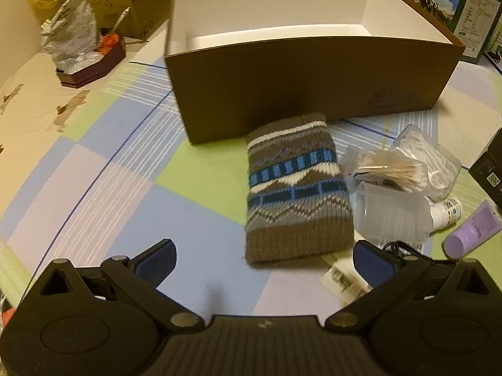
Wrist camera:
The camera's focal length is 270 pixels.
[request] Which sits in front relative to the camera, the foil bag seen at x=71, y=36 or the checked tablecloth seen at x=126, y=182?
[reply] the checked tablecloth
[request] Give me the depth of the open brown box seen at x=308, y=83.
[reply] around 26.0 cm
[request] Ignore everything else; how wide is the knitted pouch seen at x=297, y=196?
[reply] around 8.6 cm
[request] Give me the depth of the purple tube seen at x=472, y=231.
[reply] around 21.4 cm
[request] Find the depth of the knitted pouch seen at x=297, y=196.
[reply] around 22.2 cm
